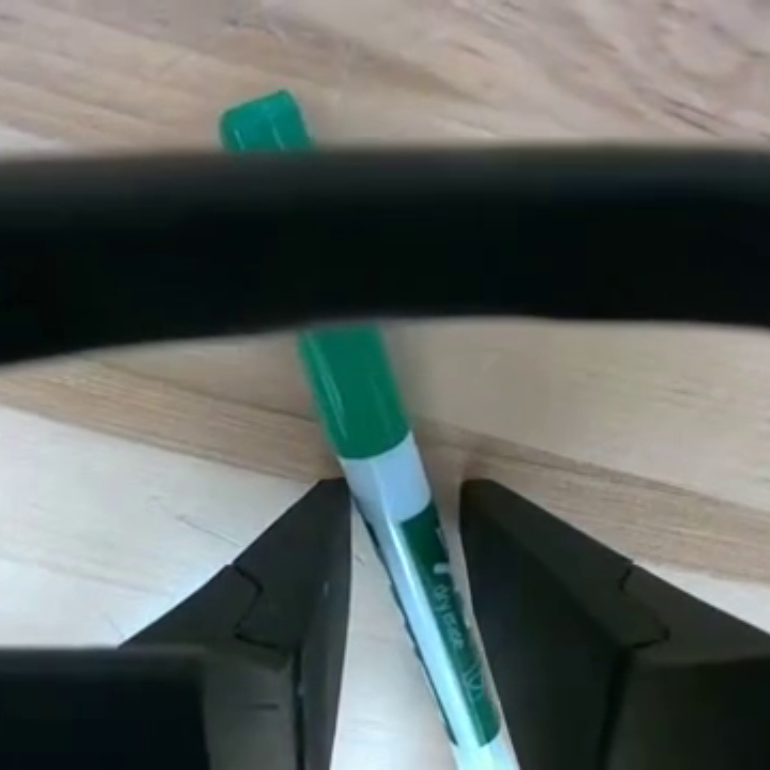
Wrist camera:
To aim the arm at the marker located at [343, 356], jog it 0.011 m to the left and 0.029 m up.
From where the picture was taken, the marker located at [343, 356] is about 0.090 m away.
